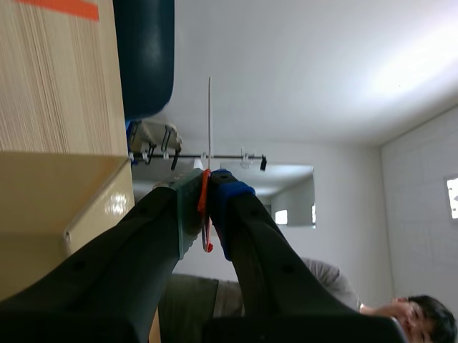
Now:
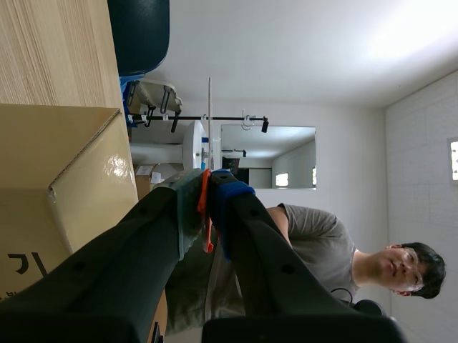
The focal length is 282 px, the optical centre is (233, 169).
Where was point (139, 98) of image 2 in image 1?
[141, 137]
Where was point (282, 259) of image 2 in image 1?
on the gripper
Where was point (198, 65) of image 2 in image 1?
[199, 106]
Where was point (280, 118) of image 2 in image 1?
[278, 156]
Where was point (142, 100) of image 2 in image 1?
[143, 138]
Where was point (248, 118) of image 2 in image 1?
[247, 156]
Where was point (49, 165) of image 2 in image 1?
[65, 211]
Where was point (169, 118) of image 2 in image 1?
[170, 156]
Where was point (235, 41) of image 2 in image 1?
[234, 84]
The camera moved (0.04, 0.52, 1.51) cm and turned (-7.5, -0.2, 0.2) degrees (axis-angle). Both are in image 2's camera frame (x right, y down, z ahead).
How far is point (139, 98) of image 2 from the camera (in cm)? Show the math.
Match in image 1: (141, 137)
Lens distortion: small
Without the rotation = (141, 137) rotated by (7.5, 0.2, -0.2) degrees = (140, 99)
Parallax in x = 140 − 139 = 1 px, too small to triangulate
Depth ≈ 216.7 cm
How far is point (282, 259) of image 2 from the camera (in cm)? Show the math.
Match in image 1: it moves with the camera, so can't triangulate
Depth ≈ 6.9 cm
